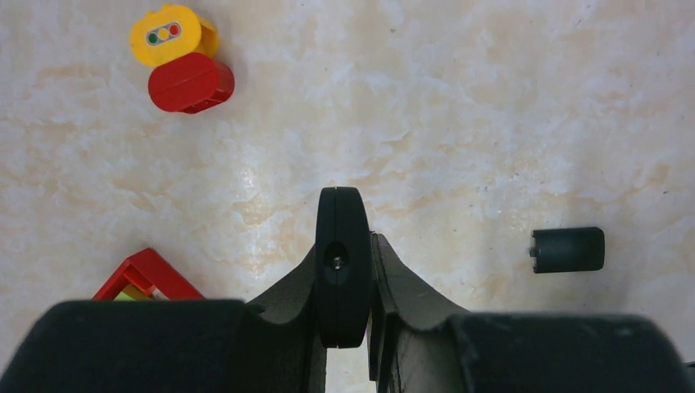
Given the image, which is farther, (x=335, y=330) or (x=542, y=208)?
(x=542, y=208)

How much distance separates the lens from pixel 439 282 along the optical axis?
1.071ft

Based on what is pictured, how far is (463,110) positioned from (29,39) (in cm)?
40.4

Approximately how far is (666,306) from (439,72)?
286mm

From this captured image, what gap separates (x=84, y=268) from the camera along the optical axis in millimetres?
366

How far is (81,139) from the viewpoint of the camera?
34.1 cm

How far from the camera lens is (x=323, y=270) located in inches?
3.28

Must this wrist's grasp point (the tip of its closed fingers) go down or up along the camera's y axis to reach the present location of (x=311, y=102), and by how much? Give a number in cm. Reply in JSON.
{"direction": "up", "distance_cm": 10.2}

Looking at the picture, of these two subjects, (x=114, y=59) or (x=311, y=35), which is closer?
(x=311, y=35)

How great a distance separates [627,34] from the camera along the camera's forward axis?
275mm

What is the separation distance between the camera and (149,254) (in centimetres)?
34.3

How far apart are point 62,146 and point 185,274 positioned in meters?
0.17

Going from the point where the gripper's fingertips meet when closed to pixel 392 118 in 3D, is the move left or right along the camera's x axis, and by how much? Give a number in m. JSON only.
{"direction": "right", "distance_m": 0.033}

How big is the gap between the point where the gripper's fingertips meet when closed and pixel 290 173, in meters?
0.19

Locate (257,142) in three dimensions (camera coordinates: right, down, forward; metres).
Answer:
(-0.087, -0.050, 0.322)

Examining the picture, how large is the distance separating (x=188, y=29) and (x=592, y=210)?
14.45 inches

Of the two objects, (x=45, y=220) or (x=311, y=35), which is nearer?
(x=311, y=35)

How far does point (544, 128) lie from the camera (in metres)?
0.29

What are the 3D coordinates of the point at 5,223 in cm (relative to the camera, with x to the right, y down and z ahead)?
(-36.3, 2.9, 36.6)

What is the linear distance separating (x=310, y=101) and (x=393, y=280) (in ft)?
0.79

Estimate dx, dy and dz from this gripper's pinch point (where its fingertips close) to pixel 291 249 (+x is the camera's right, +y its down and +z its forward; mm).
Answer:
(-59, 31, 188)

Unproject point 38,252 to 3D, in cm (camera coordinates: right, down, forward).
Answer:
(-33.1, 5.9, 36.8)

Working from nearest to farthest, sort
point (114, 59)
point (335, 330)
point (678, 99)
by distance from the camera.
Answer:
point (335, 330) → point (678, 99) → point (114, 59)

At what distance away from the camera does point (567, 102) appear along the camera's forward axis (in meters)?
0.29

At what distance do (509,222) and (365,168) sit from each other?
0.14 m

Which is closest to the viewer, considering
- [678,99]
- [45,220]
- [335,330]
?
[335,330]

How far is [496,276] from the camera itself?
0.32 meters
